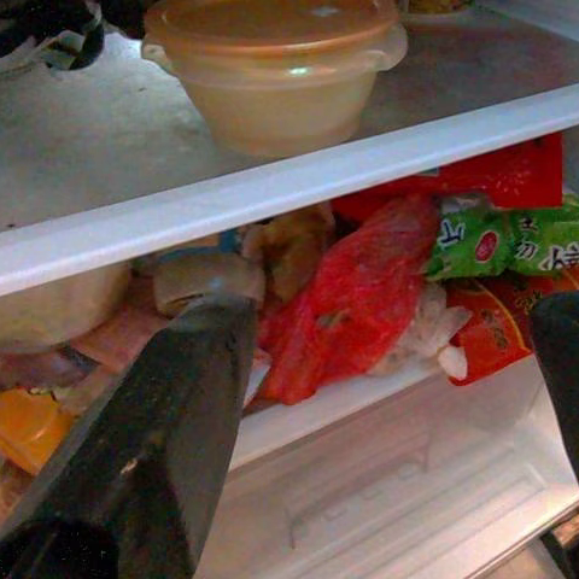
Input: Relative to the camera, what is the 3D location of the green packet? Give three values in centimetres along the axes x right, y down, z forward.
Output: (8.4, -3.4, 35.0)
